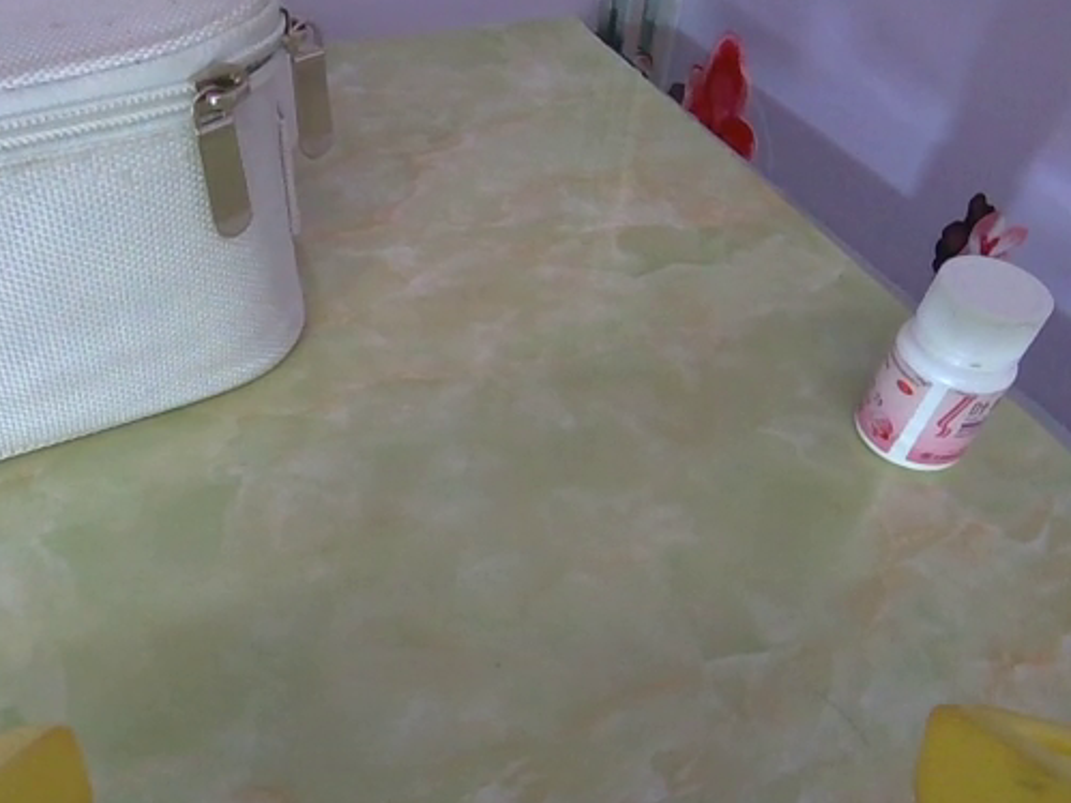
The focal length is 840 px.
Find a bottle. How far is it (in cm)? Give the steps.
Location: (947, 370)
Edge pixels: (897, 463), (1007, 263)
Span in the image = √((1007 - 897)² + (463 - 263)²) = 228 px
True span ≈ 5.6 cm
Distance from the camera = focal length · true span / span in the image = 840 · 5.6 / 228 = 20.6 cm
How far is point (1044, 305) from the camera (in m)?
0.191
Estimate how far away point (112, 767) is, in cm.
16.1
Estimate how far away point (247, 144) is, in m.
0.190
